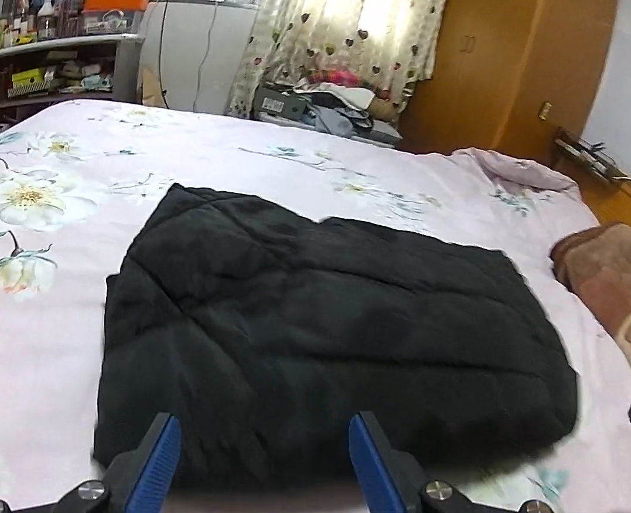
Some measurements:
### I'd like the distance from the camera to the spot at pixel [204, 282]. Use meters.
0.24 m

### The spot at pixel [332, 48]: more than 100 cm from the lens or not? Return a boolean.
true

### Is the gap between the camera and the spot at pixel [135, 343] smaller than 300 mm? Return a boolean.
true

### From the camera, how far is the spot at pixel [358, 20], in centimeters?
161 cm

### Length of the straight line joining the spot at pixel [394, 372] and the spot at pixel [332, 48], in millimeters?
1881 mm

